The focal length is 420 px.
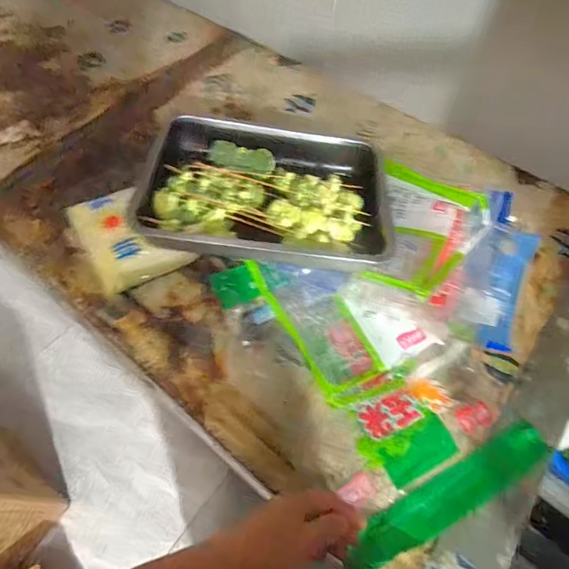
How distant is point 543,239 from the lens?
2.339 feet

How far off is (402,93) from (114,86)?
0.740m

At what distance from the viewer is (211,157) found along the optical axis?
0.720m

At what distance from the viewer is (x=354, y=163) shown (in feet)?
2.667

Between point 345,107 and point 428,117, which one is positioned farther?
point 428,117

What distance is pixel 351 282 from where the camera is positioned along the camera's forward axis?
682mm

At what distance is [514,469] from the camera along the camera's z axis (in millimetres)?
579

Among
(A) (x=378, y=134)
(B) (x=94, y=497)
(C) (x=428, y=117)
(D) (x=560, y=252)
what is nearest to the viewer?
(D) (x=560, y=252)

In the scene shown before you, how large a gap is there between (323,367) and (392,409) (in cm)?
11.2

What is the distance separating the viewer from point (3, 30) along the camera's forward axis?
3.720ft

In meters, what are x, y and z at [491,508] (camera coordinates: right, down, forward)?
(0.263, 0.283, 0.559)

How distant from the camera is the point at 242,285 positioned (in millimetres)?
712

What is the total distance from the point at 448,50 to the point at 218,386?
3.247 ft

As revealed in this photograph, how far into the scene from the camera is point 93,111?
91.8 cm

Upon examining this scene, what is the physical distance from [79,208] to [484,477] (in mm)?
724

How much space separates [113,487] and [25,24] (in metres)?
1.405

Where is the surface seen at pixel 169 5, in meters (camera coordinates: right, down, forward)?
(-0.319, -0.771, 1.106)

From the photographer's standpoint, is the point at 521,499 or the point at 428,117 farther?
the point at 428,117

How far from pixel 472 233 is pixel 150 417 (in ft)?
3.836

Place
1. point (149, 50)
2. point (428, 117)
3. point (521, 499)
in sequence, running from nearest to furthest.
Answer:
1. point (521, 499)
2. point (149, 50)
3. point (428, 117)

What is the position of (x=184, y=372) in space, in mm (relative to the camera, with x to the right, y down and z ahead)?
(-152, 132, 647)

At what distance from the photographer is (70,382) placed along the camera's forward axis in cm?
161.0
